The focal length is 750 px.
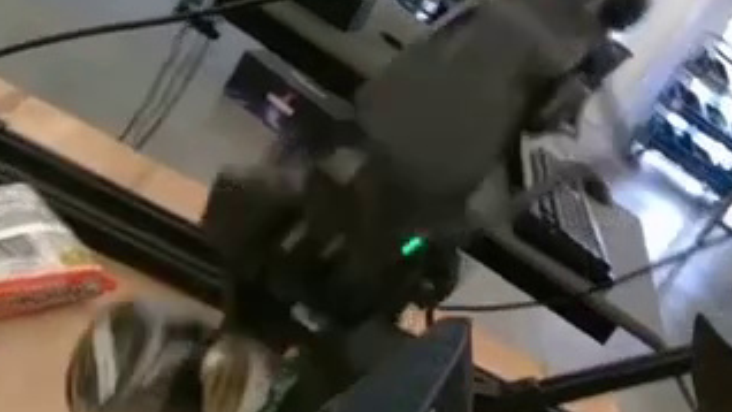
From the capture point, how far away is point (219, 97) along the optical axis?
3.245 meters

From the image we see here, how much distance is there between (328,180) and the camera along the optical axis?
319 millimetres

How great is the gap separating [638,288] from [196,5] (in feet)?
2.327

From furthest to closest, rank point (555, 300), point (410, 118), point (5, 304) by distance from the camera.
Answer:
point (555, 300) → point (5, 304) → point (410, 118)

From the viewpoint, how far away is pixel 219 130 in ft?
9.844

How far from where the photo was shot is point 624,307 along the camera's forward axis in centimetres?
92.2

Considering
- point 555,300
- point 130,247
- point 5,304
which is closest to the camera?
point 5,304

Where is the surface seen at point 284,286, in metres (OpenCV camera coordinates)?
(-0.034, 0.035, 0.337)

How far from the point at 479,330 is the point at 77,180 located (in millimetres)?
429

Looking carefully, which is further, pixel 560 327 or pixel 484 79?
pixel 560 327

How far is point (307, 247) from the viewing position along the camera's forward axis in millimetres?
329

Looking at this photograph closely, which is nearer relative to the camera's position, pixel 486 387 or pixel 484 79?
pixel 484 79

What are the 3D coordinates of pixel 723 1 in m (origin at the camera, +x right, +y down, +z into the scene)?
(2.324, -1.347, 4.534)

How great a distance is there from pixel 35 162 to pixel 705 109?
4.771m

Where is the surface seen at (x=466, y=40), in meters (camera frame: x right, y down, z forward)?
(0.044, -0.072, 0.323)

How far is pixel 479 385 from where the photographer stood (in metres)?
0.668

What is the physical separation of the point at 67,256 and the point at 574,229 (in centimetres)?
65.8

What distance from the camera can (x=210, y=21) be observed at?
1.046m

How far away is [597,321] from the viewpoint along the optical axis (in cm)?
92.4

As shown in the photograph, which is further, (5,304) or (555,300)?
(555,300)

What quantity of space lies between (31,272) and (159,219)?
160mm

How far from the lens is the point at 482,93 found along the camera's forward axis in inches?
12.43

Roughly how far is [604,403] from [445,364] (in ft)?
2.596
